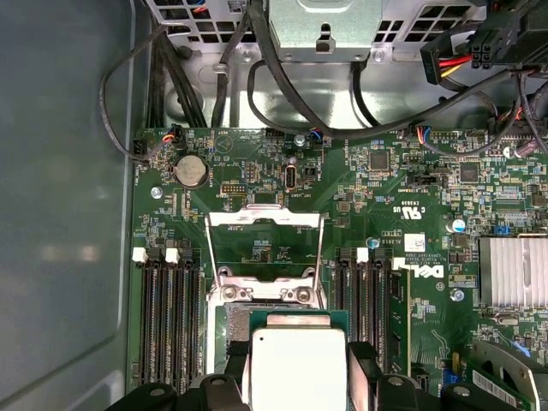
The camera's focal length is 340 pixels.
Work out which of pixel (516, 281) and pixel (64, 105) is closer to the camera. pixel (64, 105)
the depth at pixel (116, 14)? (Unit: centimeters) 20.5
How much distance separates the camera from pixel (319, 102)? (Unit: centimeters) 23.9
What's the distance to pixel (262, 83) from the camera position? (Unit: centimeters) 24.1
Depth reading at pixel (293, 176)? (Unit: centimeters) 21.3
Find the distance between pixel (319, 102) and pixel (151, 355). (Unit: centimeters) 20.4
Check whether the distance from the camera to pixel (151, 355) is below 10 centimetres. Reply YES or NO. NO
